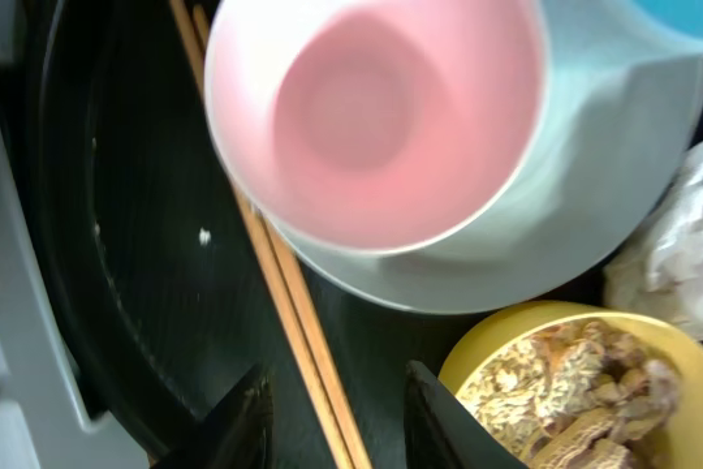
For the TCP to aim directly at the pink cup, the required in-plane correction is 1.4 centimeters right and 4.7 centimeters up.
The approach depth from the fingertips to the yellow bowl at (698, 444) is about 4.7 centimeters.
Projected onto the approach axis, the distance from the fingertips to the chopstick at (279, 262) comes to 9.4 centimeters.
The arm's lateral step to align the jaws with the yellow bowl is 14.8 centimeters right.
The forward offset of the pink cup from the gripper's fingertips along the approach axis is 11.1 centimeters.
In the gripper's frame, the yellow bowl sits relative to its pointing line, up or down, at 8.2 centimeters down.
With respect to the fingers, the chopstick at (279, 262) is located on the left.
